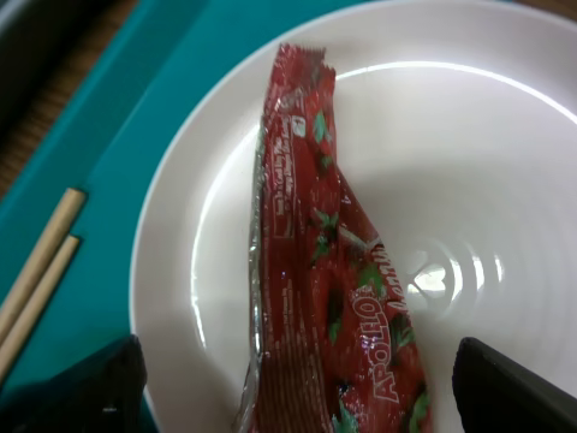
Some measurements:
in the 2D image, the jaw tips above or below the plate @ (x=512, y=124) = below
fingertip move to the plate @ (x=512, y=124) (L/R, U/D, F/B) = right by 7.3cm, then up by 4.4cm, then forward by 6.1cm
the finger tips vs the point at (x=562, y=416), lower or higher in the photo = higher
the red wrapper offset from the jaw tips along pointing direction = 1.1cm
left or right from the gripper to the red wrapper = right
